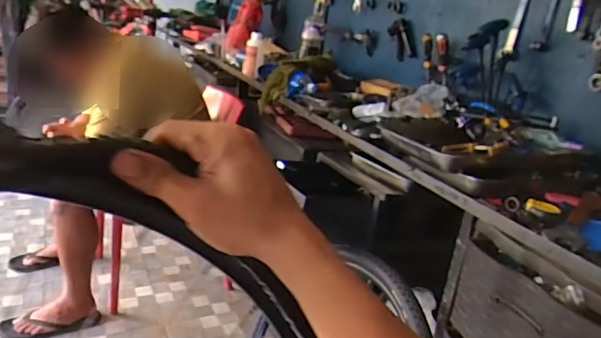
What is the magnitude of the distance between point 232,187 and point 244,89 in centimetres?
188.9

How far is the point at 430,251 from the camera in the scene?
144.3 cm

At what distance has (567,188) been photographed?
3.381 ft

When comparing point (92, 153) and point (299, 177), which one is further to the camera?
point (299, 177)

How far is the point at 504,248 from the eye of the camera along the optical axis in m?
0.851

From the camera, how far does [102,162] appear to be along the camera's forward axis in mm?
292

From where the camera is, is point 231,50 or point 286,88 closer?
point 286,88

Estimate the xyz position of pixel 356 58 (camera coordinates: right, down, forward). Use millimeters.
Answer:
(231, -450, 1936)

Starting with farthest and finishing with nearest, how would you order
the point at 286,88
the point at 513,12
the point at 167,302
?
the point at 167,302 > the point at 286,88 > the point at 513,12

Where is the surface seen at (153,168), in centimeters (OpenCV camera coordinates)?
(-9.5, 0.0, 30.5)

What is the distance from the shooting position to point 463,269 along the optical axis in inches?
36.80

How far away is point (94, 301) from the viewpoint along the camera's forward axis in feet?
6.016

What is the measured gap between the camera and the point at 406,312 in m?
1.043

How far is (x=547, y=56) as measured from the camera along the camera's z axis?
3.999ft

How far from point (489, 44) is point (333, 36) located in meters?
0.872

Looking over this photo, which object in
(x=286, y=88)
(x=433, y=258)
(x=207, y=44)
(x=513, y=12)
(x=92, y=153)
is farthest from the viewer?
(x=207, y=44)

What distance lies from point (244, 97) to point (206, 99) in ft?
0.795

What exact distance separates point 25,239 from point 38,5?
48.72 inches

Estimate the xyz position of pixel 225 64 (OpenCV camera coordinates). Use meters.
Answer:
(-0.349, -0.486, 2.199)

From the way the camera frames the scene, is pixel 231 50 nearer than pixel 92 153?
No

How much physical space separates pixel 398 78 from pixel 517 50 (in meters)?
0.488

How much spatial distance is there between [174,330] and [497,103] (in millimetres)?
1457

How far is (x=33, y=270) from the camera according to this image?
2.051m
